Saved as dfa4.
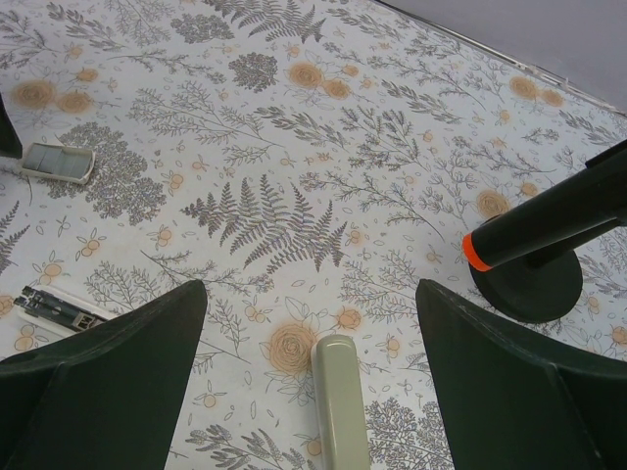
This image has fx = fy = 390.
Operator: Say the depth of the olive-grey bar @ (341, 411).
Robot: Around 26.9 cm
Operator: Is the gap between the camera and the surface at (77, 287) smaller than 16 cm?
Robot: No
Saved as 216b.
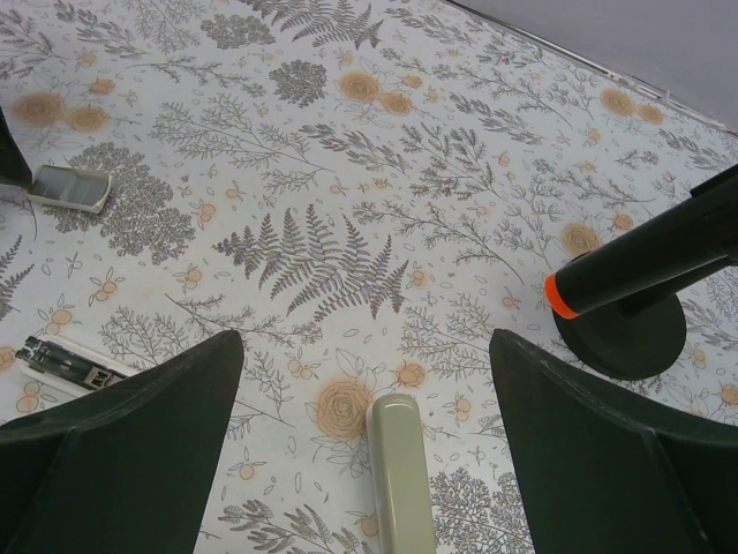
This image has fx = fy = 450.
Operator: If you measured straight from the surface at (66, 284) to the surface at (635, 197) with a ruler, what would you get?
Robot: Around 51.0 cm
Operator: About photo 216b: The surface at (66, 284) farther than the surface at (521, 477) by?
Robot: Around 21.2 cm
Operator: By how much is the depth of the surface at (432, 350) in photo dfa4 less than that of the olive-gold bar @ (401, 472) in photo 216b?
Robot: 14.0 cm
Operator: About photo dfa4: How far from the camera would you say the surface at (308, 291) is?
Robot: Around 34.7 cm
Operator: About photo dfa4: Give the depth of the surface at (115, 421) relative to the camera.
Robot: Around 8.2 cm
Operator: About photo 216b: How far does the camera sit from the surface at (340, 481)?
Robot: Around 30.5 cm
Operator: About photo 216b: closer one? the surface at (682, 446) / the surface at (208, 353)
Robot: The surface at (682, 446)
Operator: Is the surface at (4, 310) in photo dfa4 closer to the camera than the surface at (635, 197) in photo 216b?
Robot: Yes
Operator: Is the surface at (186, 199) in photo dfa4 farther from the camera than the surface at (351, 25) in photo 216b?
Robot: No
